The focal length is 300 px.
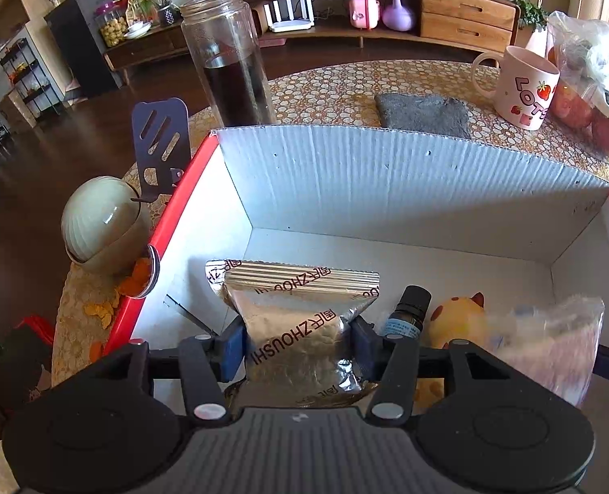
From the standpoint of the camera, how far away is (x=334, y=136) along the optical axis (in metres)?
0.163

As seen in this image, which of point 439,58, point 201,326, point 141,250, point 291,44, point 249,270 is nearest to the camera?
point 249,270

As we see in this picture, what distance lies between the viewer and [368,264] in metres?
0.230

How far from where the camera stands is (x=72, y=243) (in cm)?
20.0

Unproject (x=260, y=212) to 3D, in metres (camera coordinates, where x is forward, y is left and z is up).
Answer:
(0.239, 0.035, 0.027)

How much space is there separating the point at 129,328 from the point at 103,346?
6.04 inches

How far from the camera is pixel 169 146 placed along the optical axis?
0.204 m

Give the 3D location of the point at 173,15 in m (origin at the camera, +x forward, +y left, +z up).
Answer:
(1.323, 0.795, 1.426)

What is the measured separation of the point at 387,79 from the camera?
38.0 cm

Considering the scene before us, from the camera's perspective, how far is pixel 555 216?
0.159m

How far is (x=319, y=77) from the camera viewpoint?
398mm

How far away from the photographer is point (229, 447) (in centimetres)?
4.8

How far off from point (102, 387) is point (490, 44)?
5.873ft

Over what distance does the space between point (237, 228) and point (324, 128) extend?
10.6 centimetres

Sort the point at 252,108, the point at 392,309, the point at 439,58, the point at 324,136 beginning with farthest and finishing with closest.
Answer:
the point at 439,58, the point at 252,108, the point at 392,309, the point at 324,136

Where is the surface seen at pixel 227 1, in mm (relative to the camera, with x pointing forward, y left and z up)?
(190, 64, 211)

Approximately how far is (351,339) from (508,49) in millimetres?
403

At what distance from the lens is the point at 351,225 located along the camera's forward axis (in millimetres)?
229

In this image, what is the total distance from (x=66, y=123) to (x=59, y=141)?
0.293 m

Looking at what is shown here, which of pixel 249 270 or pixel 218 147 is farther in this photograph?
pixel 218 147

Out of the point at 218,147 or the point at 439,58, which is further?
the point at 439,58

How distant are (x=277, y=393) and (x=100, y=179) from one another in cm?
23.0

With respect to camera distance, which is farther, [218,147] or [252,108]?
[252,108]
